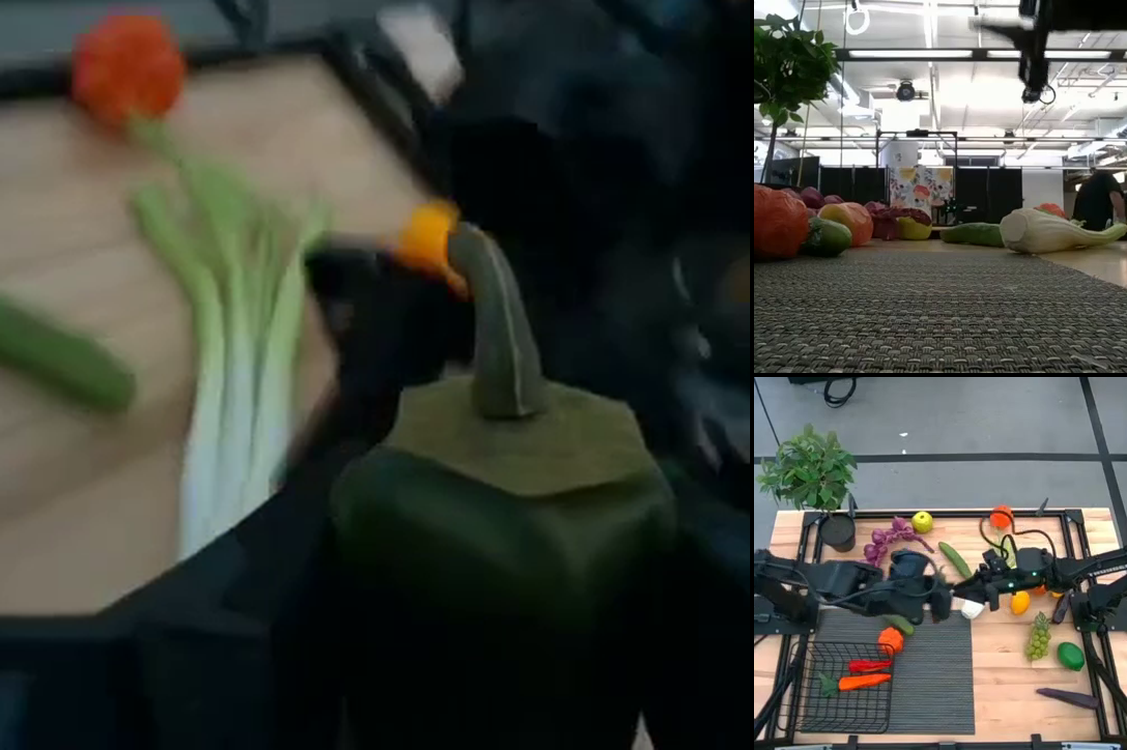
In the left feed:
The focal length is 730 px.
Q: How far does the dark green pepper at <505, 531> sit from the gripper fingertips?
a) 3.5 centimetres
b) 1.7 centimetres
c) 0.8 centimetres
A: a) 3.5 centimetres
